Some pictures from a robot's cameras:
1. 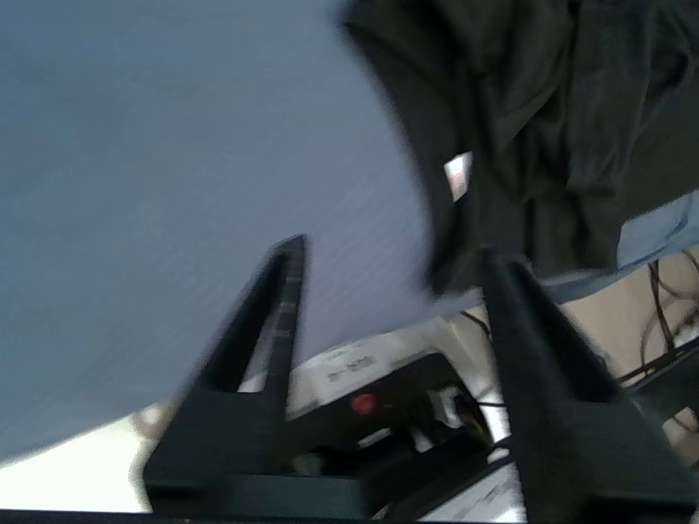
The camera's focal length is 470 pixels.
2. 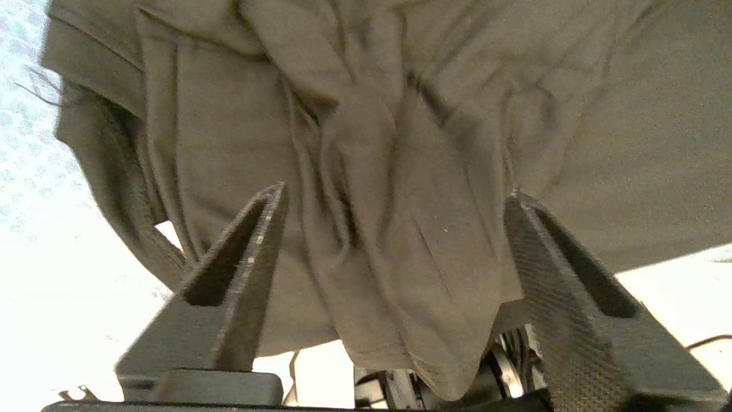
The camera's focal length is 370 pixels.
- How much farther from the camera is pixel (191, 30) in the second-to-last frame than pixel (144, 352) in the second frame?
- 0.185 m
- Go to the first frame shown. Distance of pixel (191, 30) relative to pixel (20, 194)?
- 0.118 m
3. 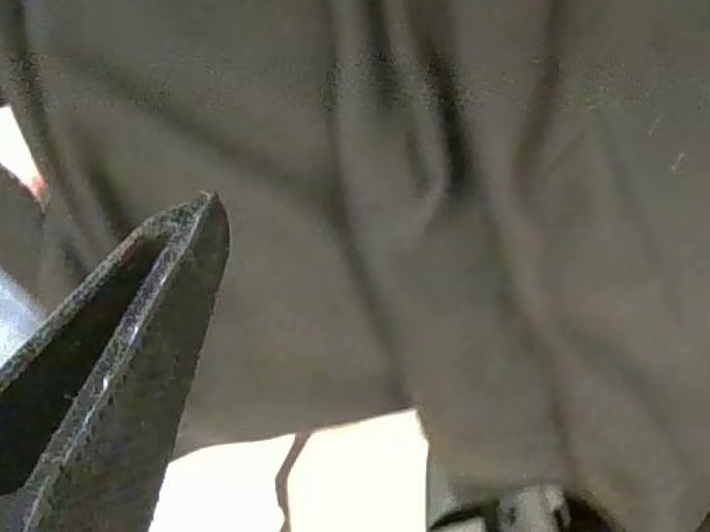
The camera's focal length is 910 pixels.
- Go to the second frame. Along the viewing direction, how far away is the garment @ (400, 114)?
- 0.163 m
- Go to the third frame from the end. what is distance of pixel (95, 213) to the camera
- 0.230 m
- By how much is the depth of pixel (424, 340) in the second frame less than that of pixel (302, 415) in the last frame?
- 0.045 m
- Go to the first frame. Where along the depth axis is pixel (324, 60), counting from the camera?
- 0.270 m
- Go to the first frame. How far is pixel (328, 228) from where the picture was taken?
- 0.274 m
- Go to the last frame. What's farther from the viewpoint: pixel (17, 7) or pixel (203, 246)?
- pixel (17, 7)
